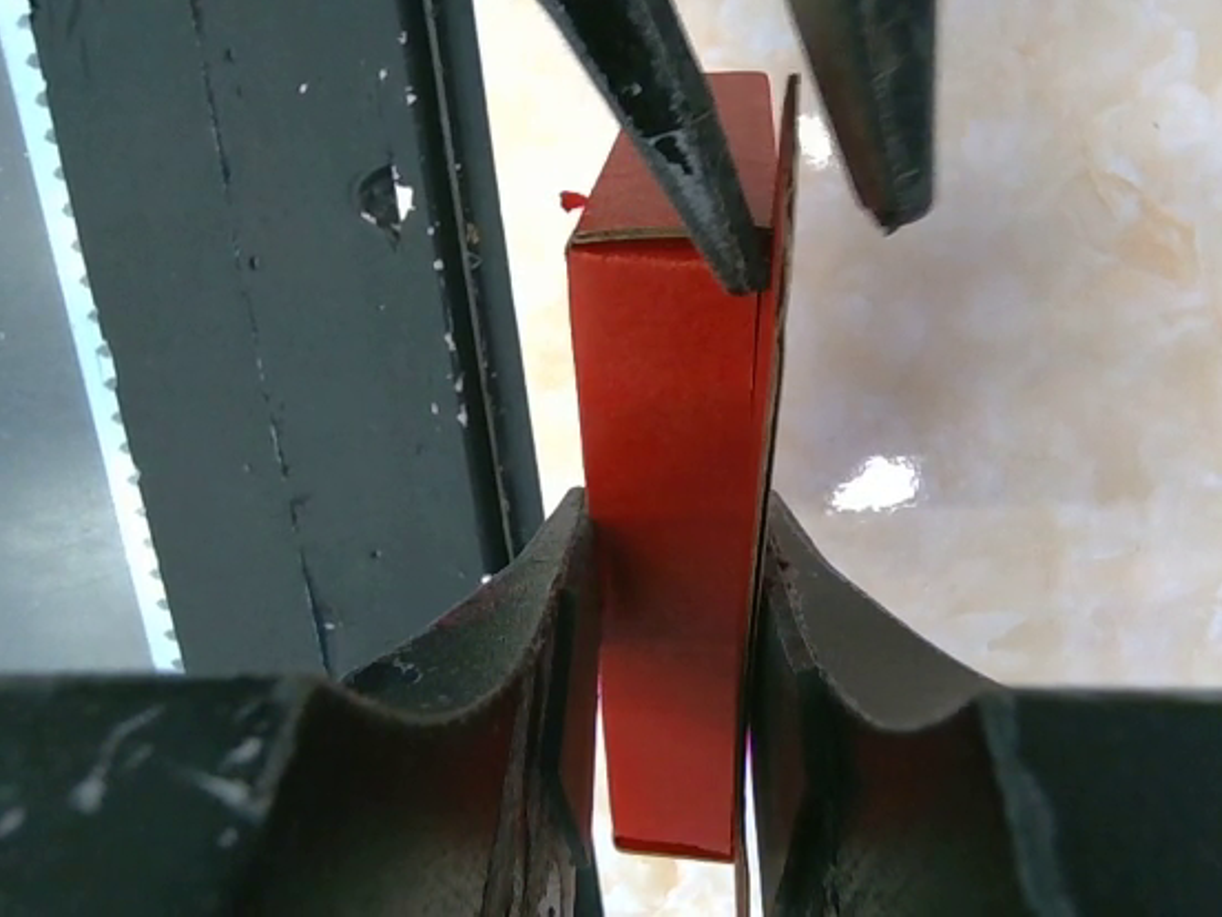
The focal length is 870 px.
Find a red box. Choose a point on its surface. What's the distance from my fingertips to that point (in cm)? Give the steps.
Where the fingertips would meet: at (682, 510), depth ≈ 14.9 cm
Red box: at (676, 357), depth ≈ 10.8 cm
Forward = object depth - fingertip depth = 10.8 - 14.9 = -4.1 cm
Right of the fingertips ≈ 0.0 cm
Down from the fingertips ≈ -2.4 cm
Total distance = √(forward² + right² + down²) = √((-4.1)² + 0.0² + (-2.4)²) = 4.8 cm
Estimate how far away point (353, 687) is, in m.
0.069
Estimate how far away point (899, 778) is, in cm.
4.7
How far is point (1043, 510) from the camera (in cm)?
24.5
